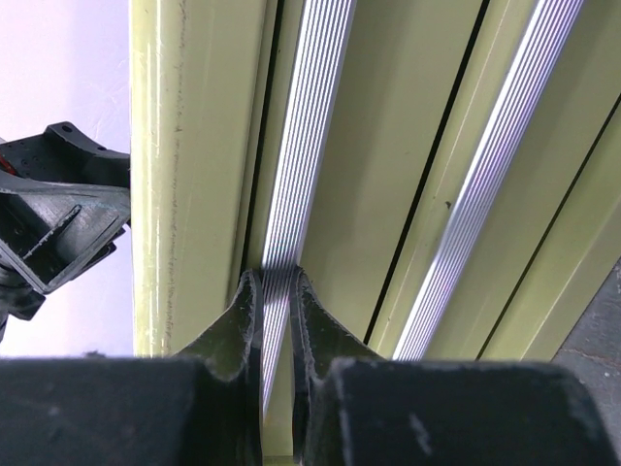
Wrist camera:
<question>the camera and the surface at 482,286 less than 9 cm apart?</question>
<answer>no</answer>
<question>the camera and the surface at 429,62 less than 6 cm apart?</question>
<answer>no</answer>
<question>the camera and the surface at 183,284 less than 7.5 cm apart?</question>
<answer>no</answer>
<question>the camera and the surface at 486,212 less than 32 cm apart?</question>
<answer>yes</answer>
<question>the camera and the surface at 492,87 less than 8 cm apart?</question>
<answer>no</answer>
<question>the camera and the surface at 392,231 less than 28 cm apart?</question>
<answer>yes</answer>
